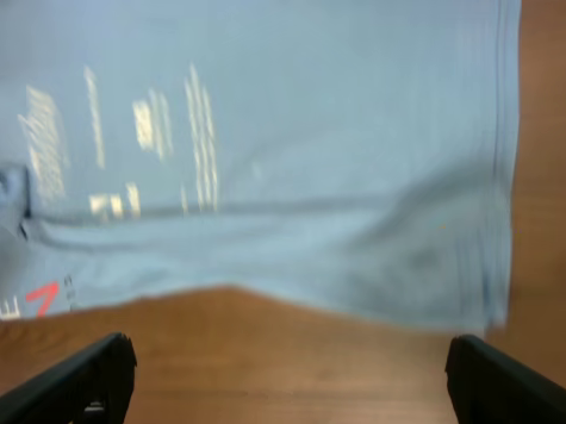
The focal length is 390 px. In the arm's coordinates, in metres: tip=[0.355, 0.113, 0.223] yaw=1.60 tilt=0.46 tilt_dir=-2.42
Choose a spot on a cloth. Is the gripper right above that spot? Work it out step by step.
Cloth: pixel (172, 147)
Where the gripper would land: (377, 236)
Offset right in the image ~ -0.195 m
Offset up in the image ~ 0.077 m
Image right, in the arm's axes = (cos(yaw), sin(yaw)) = (cos(1.60), sin(1.60)) = (-0.029, 1.000)
Image up, in the arm's axes = (-sin(yaw), cos(yaw)) = (-1.000, -0.029)
Move = offset right * image right + offset up * image up = -0.195 * (-0.029, 1.000) + 0.077 * (-1.000, -0.029) = (-0.071, -0.197) m
Goal = tip + move = (0.355, 0.113) + (-0.071, -0.197) = (0.284, -0.084) m
Distance to move = sqrt((-0.071)**2 + (-0.197)**2) = 0.209 m
Lined up (within 0.02 m)? 0.209 >= 0.02, so no
